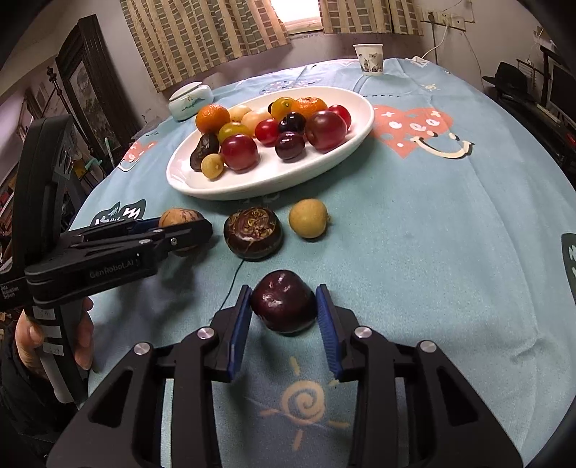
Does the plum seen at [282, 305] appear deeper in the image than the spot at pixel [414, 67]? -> nope
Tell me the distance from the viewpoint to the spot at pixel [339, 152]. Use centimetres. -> 15.7 cm.
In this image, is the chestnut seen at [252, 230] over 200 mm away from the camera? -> nope
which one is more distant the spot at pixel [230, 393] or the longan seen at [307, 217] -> The longan seen at [307, 217] is farther.
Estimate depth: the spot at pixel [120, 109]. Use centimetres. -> Roughly 110.5 cm.
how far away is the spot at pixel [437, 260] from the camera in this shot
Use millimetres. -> 115 mm, roughly.
